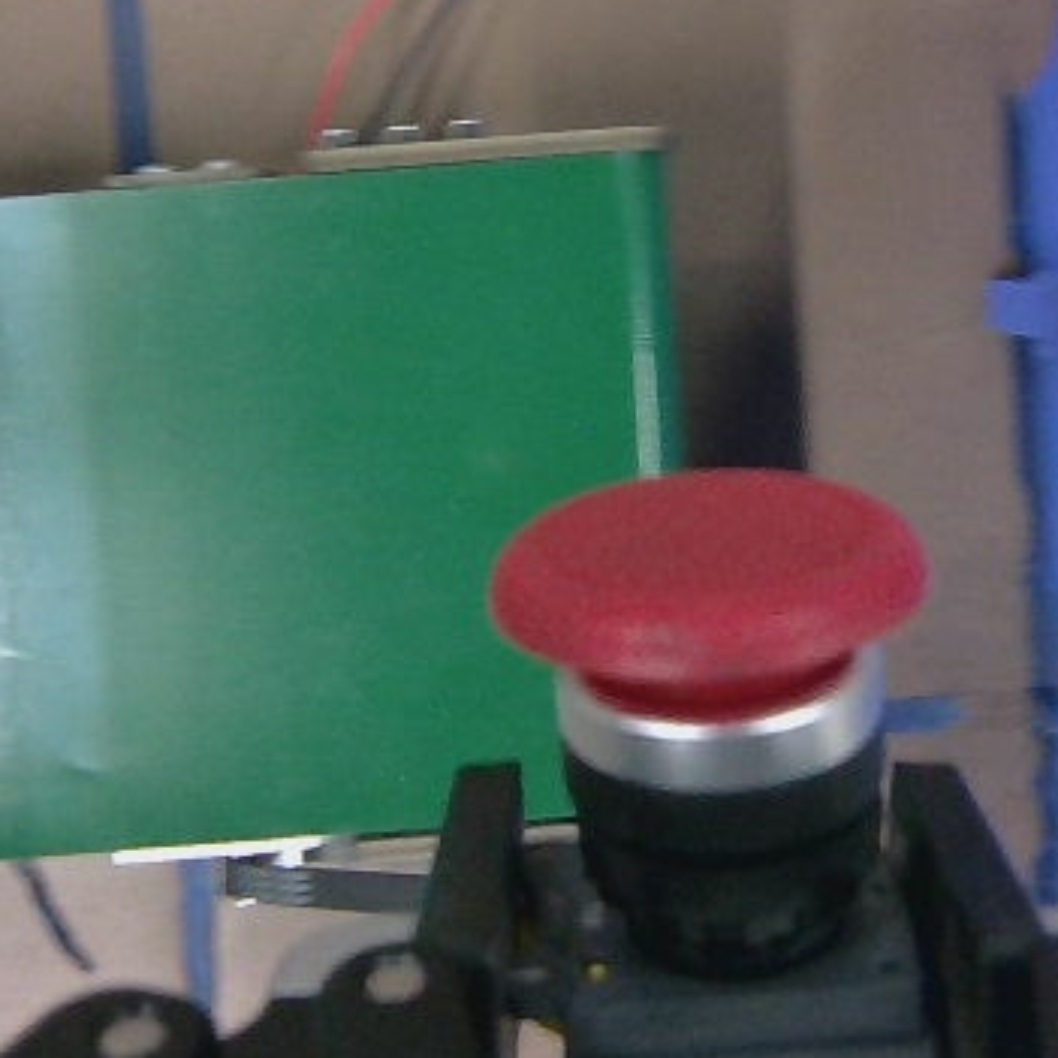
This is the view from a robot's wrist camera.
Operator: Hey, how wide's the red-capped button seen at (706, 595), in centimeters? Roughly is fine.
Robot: I'd estimate 4 cm.
